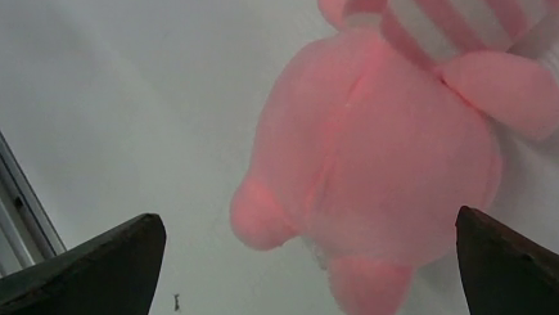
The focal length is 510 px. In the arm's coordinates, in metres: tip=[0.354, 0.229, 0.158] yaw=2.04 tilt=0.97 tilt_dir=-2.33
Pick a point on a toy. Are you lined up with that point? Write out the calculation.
Toy: pixel (373, 147)
Going straight down, the gripper lands at: (380, 207)
Gap right in the picture: about -0.001 m
Gap up in the picture: about 0.024 m
Picture right, in the arm's axes = (cos(yaw), sin(yaw)) = (cos(2.04), sin(2.04)) = (-0.452, 0.892)
Picture up, in the arm's axes = (-sin(yaw), cos(yaw)) = (-0.892, -0.452)
Move = gap right * picture right + gap up * picture up = -0.001 * (-0.452, 0.892) + 0.024 * (-0.892, -0.452) = (-0.021, -0.012) m
New position = tip + move = (0.354, 0.229) + (-0.021, -0.012) = (0.333, 0.217) m
Distance to move = sqrt((-0.021)^2 + (-0.012)^2) = 0.024 m
Lined up (within 0.02 m)? 0.024 >= 0.02, so no
